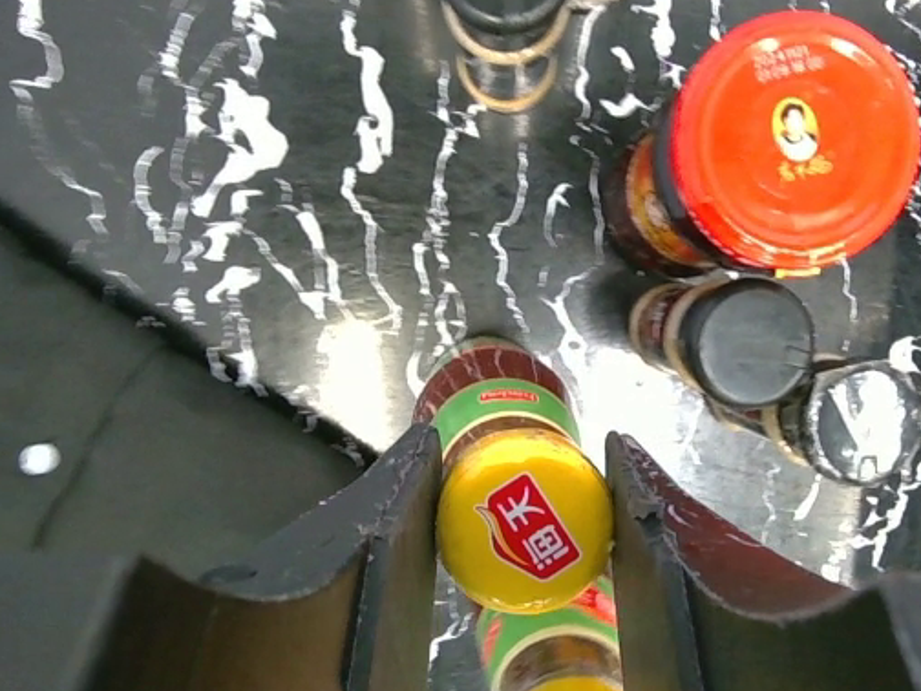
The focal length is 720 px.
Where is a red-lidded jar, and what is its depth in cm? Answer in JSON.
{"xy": [781, 161], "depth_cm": 18.3}
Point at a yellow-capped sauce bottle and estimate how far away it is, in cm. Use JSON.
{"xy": [525, 509], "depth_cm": 12.6}
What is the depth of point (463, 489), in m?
0.106
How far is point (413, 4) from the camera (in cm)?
30.3
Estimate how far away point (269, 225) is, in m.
0.308
